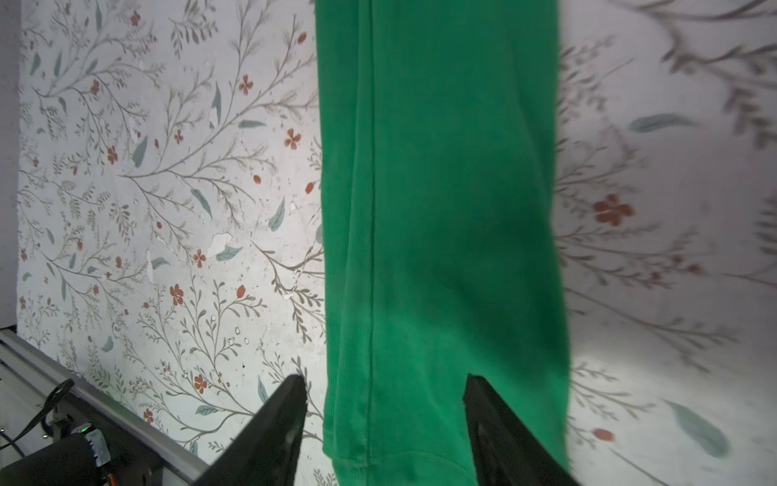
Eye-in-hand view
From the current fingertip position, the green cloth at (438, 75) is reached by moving 3.0 cm right, 9.4 cm up and 10.4 cm forward.
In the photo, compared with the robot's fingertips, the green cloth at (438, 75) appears higher.
